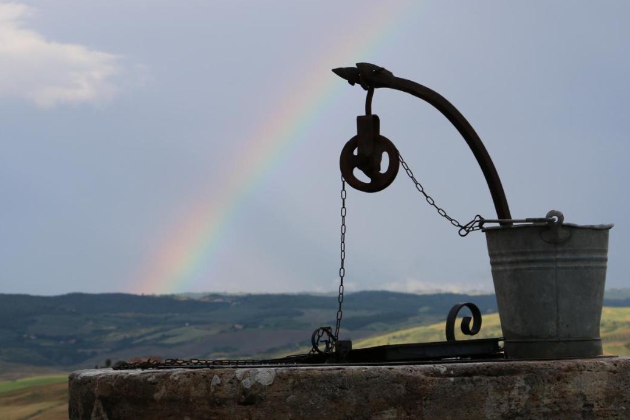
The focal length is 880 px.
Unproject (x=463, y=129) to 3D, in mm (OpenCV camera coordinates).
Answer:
(860, -465, 5087)

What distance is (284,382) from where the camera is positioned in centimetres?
364

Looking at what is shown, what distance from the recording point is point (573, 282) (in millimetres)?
4446

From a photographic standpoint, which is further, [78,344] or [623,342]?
[78,344]

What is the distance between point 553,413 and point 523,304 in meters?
0.90

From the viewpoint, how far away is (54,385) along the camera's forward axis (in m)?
25.7

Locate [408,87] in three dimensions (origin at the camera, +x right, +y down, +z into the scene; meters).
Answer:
(0.53, -0.69, 4.97)

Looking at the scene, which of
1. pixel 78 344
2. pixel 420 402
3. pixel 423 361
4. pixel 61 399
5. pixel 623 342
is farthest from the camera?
pixel 78 344

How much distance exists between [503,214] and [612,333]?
3015 centimetres

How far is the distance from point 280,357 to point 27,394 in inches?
852

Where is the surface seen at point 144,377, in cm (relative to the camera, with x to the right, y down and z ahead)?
(-76, 74, 388)

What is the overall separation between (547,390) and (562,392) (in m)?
0.07

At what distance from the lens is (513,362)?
3715 mm

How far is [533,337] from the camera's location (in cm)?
446

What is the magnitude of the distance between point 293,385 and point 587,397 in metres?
1.25

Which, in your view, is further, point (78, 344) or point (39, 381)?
point (78, 344)

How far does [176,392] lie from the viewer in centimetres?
377

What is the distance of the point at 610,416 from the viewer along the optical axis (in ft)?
12.3

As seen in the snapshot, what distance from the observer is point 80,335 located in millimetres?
43714

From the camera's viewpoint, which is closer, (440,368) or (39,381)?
(440,368)

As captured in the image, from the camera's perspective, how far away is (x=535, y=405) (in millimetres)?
3633

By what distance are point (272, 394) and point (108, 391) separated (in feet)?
2.73

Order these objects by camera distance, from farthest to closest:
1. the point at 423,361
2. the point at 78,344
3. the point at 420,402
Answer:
the point at 78,344 > the point at 423,361 > the point at 420,402
